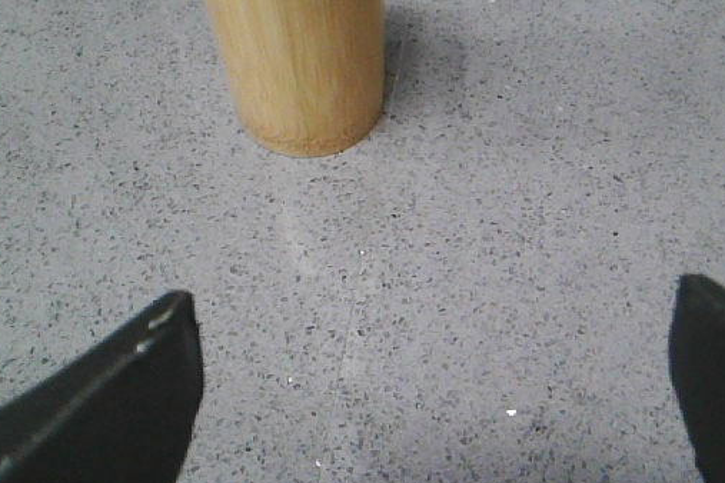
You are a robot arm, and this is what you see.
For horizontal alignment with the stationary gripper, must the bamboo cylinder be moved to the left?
no
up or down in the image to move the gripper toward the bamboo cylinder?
up
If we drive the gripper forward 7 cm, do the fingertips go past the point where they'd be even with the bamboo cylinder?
no
